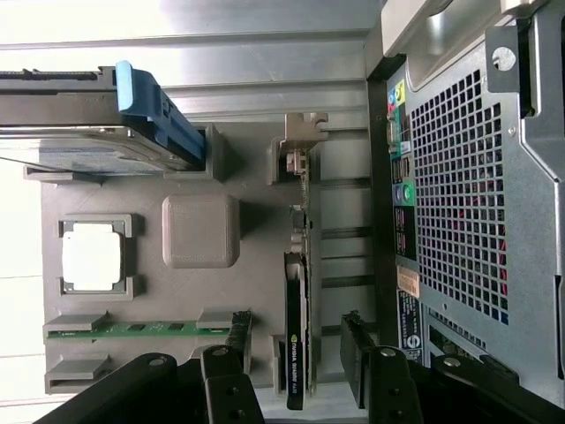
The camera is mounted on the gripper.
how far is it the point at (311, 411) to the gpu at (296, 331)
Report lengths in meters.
0.13
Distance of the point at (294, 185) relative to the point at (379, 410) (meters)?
0.21
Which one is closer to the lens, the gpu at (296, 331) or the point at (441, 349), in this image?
gpu at (296, 331)
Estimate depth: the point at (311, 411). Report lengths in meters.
0.29
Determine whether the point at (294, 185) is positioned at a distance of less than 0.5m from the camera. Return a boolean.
true
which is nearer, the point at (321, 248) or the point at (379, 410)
point at (379, 410)
